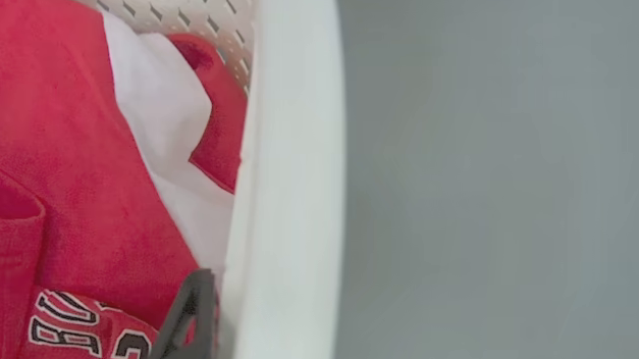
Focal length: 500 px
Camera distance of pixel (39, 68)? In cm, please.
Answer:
That's 16.4 cm.
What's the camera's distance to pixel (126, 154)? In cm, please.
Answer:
That's 15.8 cm.
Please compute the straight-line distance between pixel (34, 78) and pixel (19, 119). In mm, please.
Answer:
Somewhere around 15 mm.
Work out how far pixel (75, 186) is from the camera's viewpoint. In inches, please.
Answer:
About 6.2 in.
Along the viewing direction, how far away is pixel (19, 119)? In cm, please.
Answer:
16.1 cm from the camera.
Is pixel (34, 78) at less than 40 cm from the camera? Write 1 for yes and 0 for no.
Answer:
1
